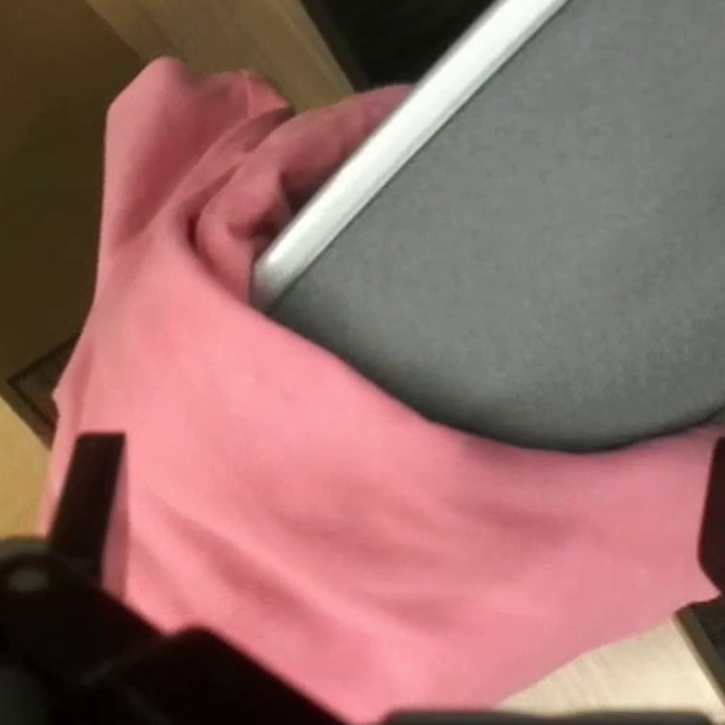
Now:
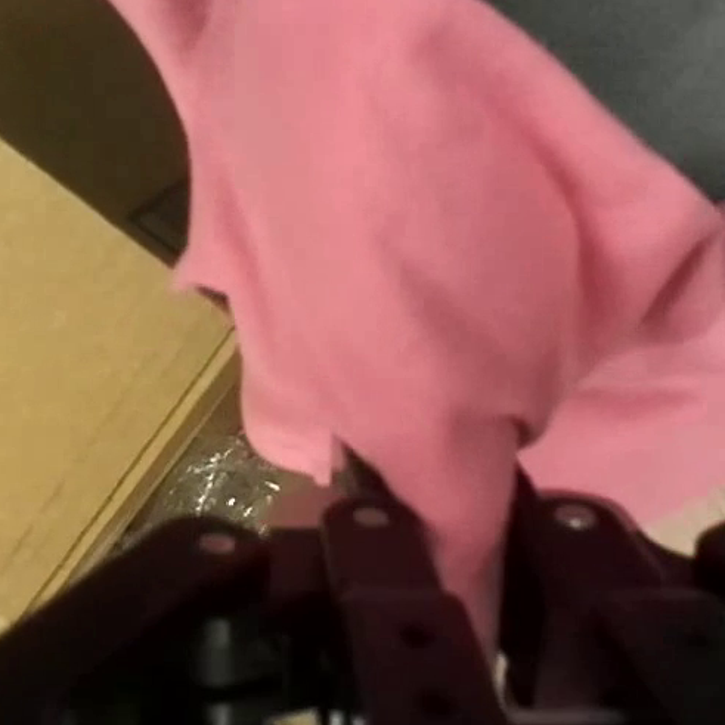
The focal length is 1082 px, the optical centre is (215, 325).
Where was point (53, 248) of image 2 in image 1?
out of view
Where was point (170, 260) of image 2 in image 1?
[39, 428]
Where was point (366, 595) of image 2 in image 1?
on the gripper
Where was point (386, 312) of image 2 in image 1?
hidden
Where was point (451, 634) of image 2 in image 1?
on the gripper
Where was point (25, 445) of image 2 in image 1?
out of view
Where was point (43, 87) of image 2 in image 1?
out of view
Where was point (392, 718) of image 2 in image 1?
on the gripper
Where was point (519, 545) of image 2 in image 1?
on the gripper
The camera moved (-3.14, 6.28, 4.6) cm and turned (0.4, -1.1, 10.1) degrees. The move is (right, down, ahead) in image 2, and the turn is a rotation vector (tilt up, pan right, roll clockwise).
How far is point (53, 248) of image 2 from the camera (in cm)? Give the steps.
In image 1: out of view, so can't triangulate
Depth by eye ≈ 31.3 cm
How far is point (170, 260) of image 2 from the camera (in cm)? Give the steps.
In image 1: (39, 428)
Lens distortion: small
Without the rotation = (39, 428) rotated by (-0.4, 1.1, -10.1) degrees = (81, 463)
Disparity in y = 463 - 260 = 203 px
Pixels from centre = 463 - 325 = 138 px
Depth = (focal length × move down - pixels from centre × move ahead) / disparity = (1082 × 6.28 - 138 × 4.6) / 203 = (6794.96 - 634.8) / 203 = 6160.16 / 203 = 30.3 cm
